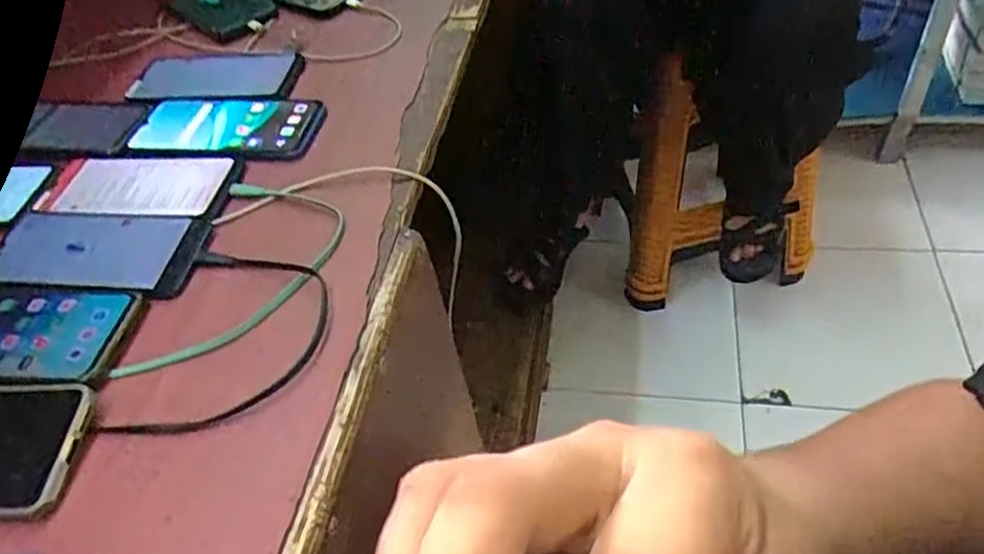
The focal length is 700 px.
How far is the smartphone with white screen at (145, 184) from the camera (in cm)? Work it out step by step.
Endpoints: (43, 194), (216, 194)
Real size ≈ 14.3 cm
Apparent size = 216 − 43 = 173 px
Depth = focal length × real size / apparent size = 700 × 14.3 / 173 = 57.9 cm
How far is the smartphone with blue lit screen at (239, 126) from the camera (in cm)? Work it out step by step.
Endpoints: (137, 127), (317, 131)
Real size ≈ 16.2 cm
Apparent size = √((317 − 137)² + (131 − 127)²) = 180 px
Depth = focal length × real size / apparent size = 700 × 16.2 / 180 = 63.0 cm
